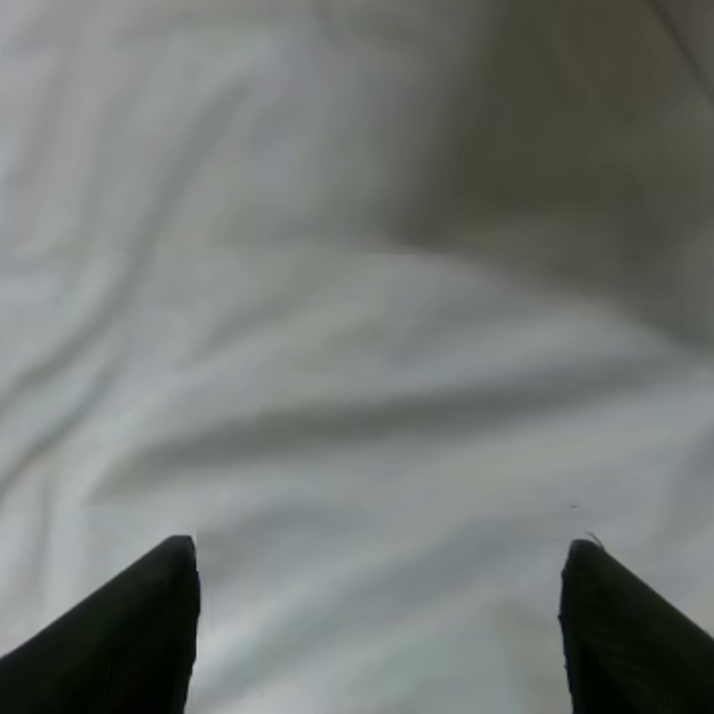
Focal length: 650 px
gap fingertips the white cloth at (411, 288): 9 cm
